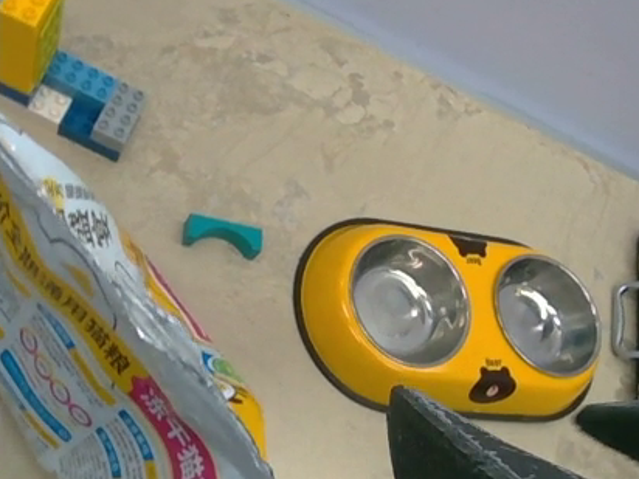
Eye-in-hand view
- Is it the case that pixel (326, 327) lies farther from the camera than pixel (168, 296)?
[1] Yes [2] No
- 1
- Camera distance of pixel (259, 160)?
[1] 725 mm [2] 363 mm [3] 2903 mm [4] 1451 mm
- 1
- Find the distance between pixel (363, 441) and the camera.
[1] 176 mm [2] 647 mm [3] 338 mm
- 2
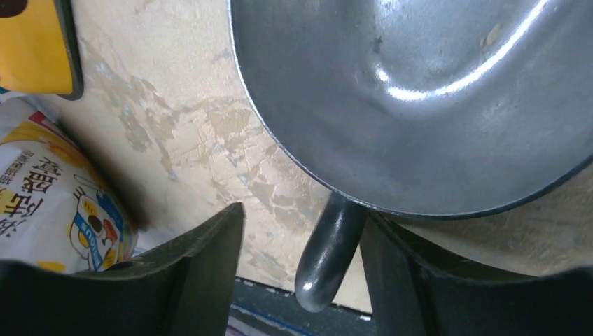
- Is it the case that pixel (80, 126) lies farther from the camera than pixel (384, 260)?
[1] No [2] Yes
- 2
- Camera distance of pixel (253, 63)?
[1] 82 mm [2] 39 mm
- 1
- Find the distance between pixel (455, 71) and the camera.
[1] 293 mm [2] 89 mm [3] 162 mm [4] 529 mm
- 2
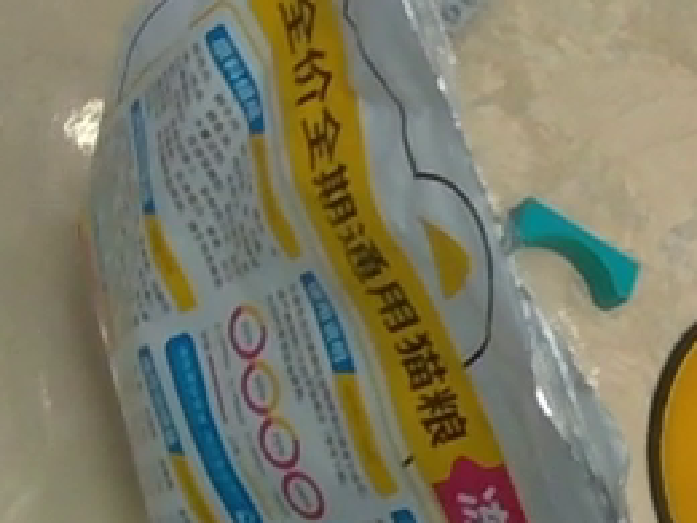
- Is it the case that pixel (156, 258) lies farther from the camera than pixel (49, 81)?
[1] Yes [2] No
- 2
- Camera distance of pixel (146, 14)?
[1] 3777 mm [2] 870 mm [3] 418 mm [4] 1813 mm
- 3
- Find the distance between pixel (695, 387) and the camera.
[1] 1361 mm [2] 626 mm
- 2
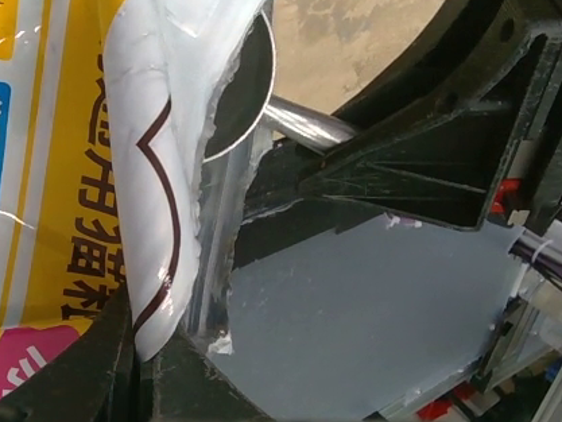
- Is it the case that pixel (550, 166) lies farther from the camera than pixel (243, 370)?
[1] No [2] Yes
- 1
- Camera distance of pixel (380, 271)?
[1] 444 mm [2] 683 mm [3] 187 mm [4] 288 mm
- 2
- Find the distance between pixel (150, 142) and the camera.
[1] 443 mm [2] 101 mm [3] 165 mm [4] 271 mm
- 2
